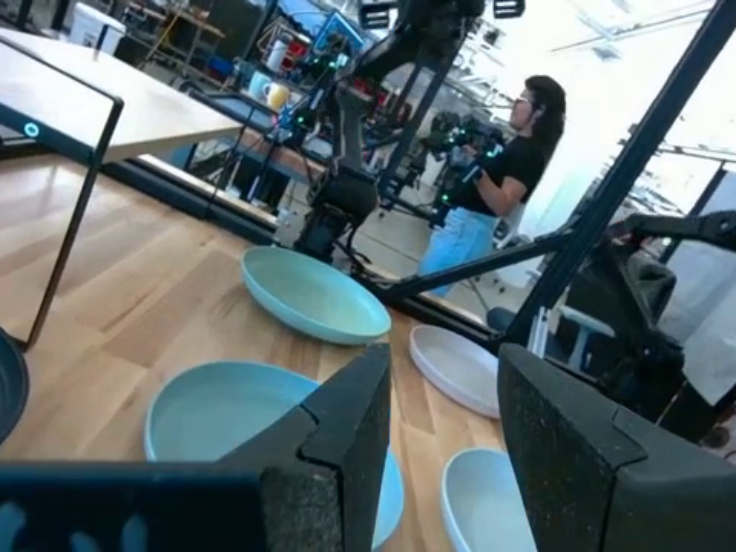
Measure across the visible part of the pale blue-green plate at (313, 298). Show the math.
Physical size: about 19.3 cm
Edges: (241, 262), (383, 333)
Apparent size = sqrt((383 - 241)^2 + (333 - 262)^2) = 159 px
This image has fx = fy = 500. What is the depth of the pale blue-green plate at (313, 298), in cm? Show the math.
Distance = focal length * physical size / apparent size = 500 * 19.3 / 159 = 60.7 cm
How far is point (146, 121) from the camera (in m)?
0.42
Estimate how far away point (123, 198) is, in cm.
64.6
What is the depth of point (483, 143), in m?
2.17
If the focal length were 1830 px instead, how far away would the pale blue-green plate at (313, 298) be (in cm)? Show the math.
Distance = focal length * physical size / apparent size = 1830 * 19.3 / 159 = 222.1 cm
